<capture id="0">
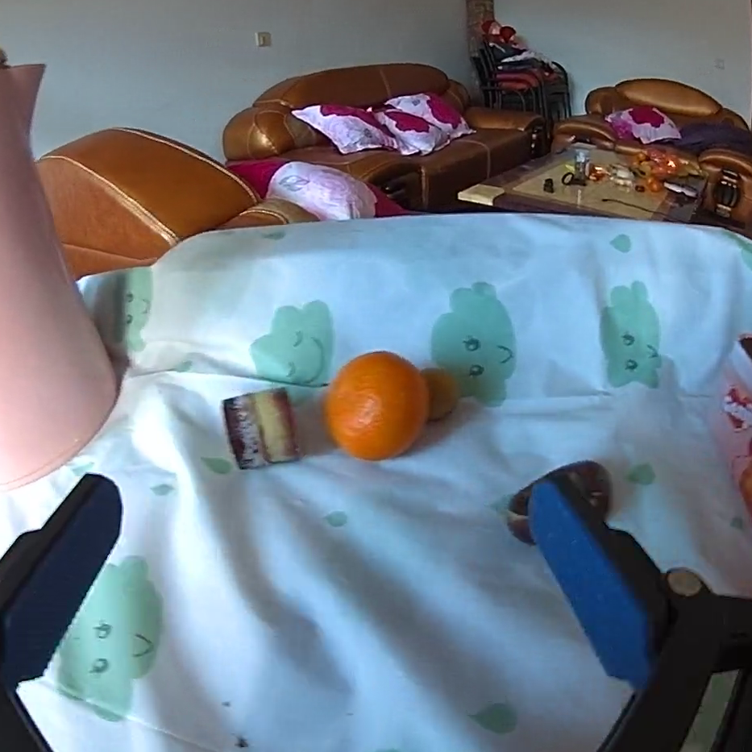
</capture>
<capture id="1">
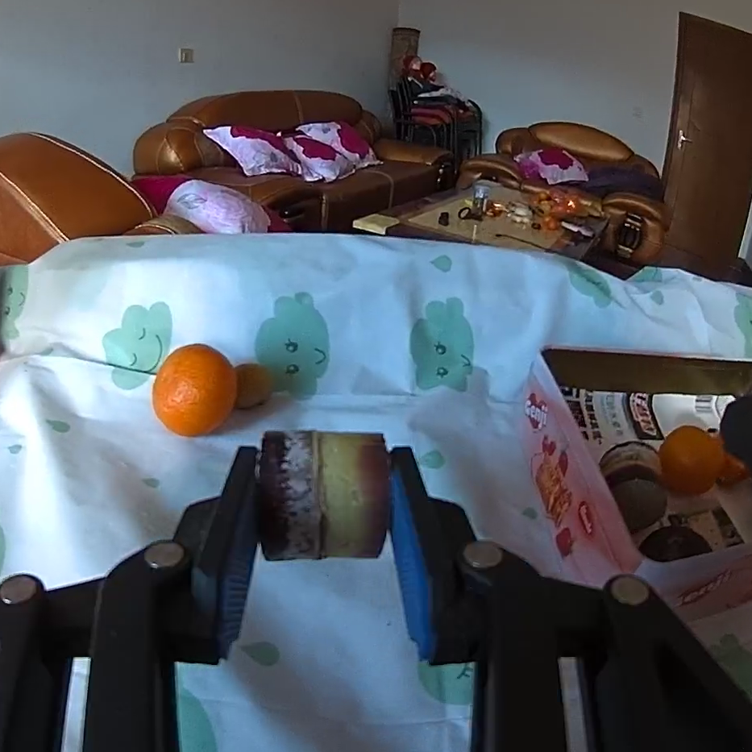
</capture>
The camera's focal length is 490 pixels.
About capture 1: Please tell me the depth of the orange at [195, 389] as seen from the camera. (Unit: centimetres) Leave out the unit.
23.2

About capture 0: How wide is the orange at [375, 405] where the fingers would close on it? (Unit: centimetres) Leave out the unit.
4.5

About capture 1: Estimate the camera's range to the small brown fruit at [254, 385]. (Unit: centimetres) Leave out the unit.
26.8

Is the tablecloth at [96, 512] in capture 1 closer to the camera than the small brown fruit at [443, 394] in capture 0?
Yep.

